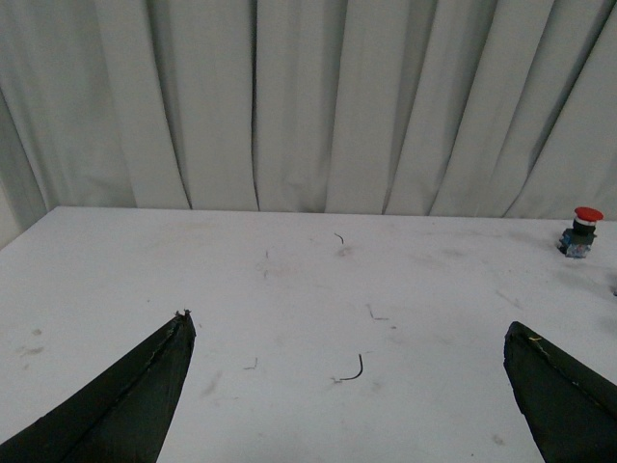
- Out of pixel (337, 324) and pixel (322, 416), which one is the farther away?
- pixel (337, 324)
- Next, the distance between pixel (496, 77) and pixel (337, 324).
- around 0.416m
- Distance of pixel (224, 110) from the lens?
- around 0.578m
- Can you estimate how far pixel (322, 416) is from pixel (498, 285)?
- around 0.332m
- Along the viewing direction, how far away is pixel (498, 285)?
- around 0.542m
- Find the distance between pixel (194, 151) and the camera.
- around 0.623m
